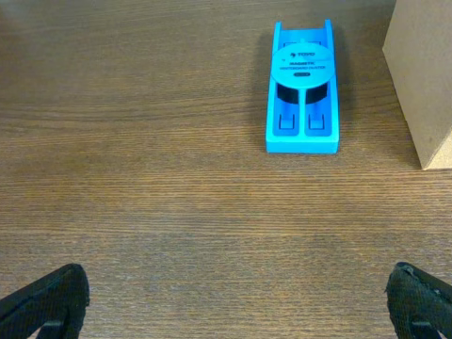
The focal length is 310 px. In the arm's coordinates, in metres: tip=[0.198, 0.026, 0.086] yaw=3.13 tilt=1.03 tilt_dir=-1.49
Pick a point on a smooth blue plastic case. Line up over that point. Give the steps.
Smooth blue plastic case: pixel (301, 126)
Going straight down, the gripper lands at: (263, 318)
Gap right in the image ≈ 0.034 m
Gap up in the image ≈ 0.123 m
Image right, in the arm's axes = (cos(yaw), sin(yaw)) = (cos(3.13), sin(3.13)) = (-1.000, 0.012)
Image up, in the arm's axes = (-sin(yaw), cos(yaw)) = (-0.012, -1.000)
Move = gap right * image right + gap up * image up = 0.034 * (-1.000, 0.012) + 0.123 * (-0.012, -1.000) = (-0.035, -0.123) m
New position = tip + move = (0.198, 0.026) + (-0.035, -0.123) = (0.163, -0.097) m
Length of the move = sqrt((-0.035)^2 + (-0.123)^2) = 0.128 m
Lined up before moving (within 0.02 m)? 0.128 >= 0.02, so no
